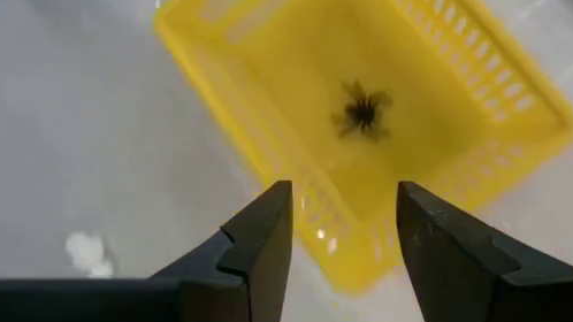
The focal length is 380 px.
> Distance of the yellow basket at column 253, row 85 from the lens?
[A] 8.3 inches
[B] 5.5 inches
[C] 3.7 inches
A
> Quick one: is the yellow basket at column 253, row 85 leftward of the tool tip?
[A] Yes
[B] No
A
